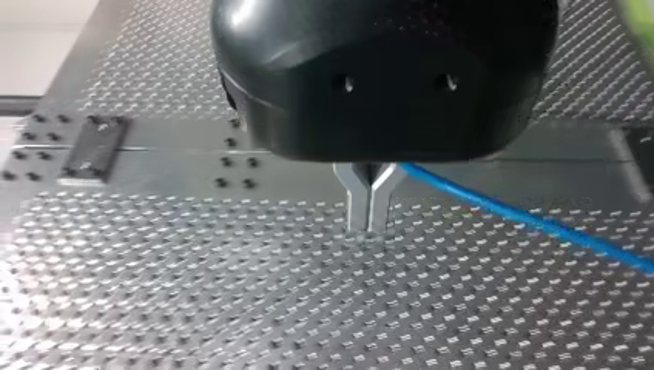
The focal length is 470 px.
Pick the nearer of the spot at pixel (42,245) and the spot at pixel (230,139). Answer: the spot at pixel (42,245)
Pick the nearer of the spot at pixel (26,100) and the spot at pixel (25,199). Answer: the spot at pixel (25,199)
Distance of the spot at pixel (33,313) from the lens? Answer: roughly 429mm
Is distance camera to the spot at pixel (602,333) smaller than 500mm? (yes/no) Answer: yes
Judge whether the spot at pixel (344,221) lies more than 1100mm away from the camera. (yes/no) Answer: no
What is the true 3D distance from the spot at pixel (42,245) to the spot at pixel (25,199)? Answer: roughly 70mm
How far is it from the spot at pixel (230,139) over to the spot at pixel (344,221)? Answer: roughly 175mm
